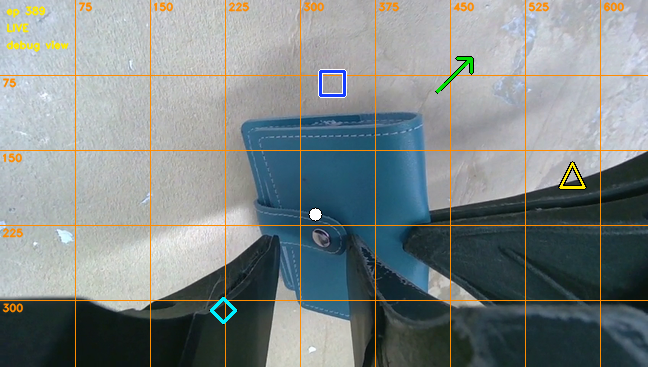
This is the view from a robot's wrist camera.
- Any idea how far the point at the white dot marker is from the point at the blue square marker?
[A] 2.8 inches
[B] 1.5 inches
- A
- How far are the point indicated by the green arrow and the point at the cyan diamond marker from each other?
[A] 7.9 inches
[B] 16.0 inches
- A
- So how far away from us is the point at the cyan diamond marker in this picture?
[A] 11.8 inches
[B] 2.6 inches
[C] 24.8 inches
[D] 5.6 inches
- B
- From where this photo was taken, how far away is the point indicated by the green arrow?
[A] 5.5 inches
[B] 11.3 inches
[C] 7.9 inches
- C
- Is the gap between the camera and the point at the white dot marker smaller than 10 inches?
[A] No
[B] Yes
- B
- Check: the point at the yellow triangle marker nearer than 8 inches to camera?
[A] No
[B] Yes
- A
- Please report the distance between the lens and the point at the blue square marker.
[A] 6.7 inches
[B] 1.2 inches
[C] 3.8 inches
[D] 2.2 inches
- A
